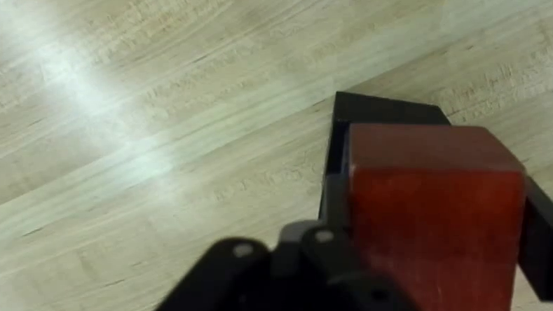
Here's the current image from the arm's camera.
Prompt: Give me the range from the camera to the point at (x=219, y=146).
Options: 125 mm | 209 mm | 349 mm
Response: 349 mm

Prompt: What's the z-distance of the bench at (x=168, y=39) from the camera?
Options: 331 mm | 151 mm
Response: 331 mm

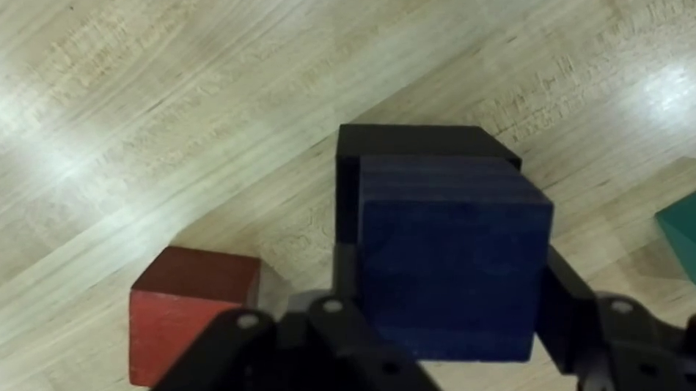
Prompt: Give me the range from the camera to the red cube at (x=189, y=319).
Options: 233 mm | 458 mm
Response: 233 mm

Prompt: What's the z-distance of the dark blue cube at (x=453, y=276) from the camera?
Options: 54 mm | 151 mm | 91 mm
Response: 151 mm

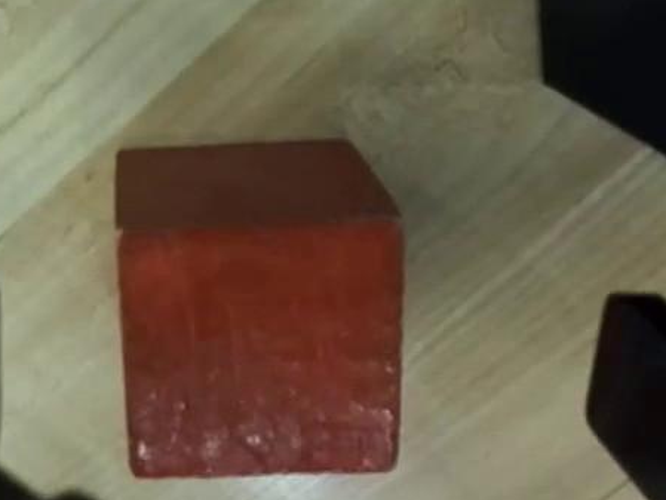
Prompt: Give me the range from the camera to the red cube at (x=261, y=352).
Options: 111 mm | 195 mm
Response: 195 mm

Prompt: What's the z-distance of the point at (x=573, y=402) from the camera?
Options: 270 mm | 125 mm | 184 mm | 396 mm
Response: 270 mm

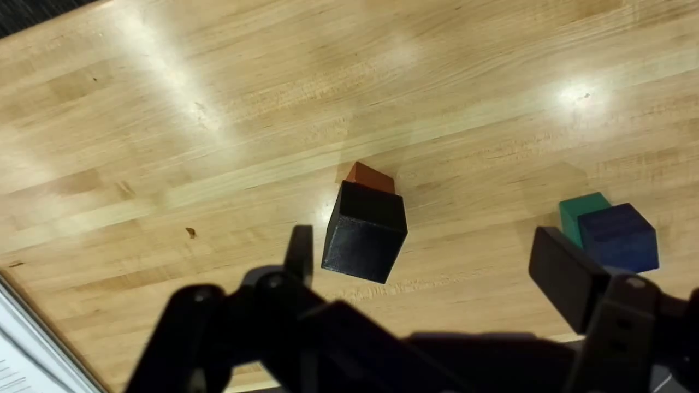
Prompt: Give me the range from the camera to the red block at (x=373, y=177).
Options: 879 mm | 449 mm
Response: 449 mm

Prompt: What's the z-distance of the black block at (x=366, y=235) from the camera?
Options: 372 mm | 751 mm | 529 mm
Response: 372 mm

